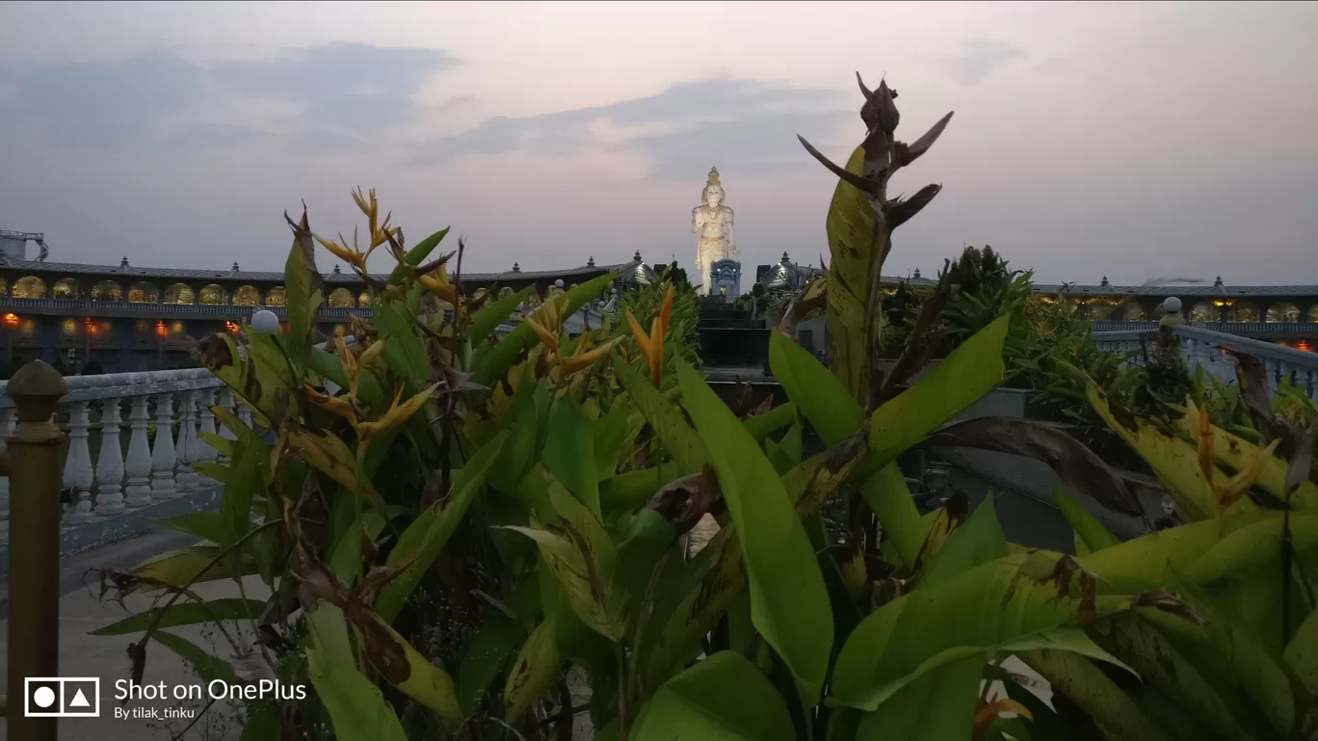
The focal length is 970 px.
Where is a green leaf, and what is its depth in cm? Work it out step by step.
Position in the image: (766, 538)
Opposite edges: (679, 358), (816, 699)
Span in pixels = sqrt((816 - 679)^2 + (699 - 358)^2) = 367 px
True span ≈ 40.8 cm
Distance from the camera = focal length * true span / span in pixels = 970 * 40.8 / 367 = 107.8 cm
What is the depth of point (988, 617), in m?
1.04
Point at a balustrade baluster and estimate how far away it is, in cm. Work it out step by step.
Position in the image: (79, 462)
Opposite edges: (78, 401), (79, 521)
Span in pixels = sqrt((79 - 78)^2 + (521 - 401)^2) = 120 px
True span ≈ 58.2 cm
Distance from the camera = focal length * true span / span in pixels = 970 * 58.2 / 120 = 470.4 cm
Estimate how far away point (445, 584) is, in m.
1.48
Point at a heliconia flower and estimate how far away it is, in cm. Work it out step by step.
Position in the image: (391, 417)
Opposite edges: (357, 451), (437, 383)
Span in pixels = sqrt((437 - 357)^2 + (451 - 383)^2) = 105 px
True span ≈ 14.5 cm
Distance from the camera = focal length * true span / span in pixels = 970 * 14.5 / 105 = 134.0 cm
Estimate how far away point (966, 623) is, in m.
1.05
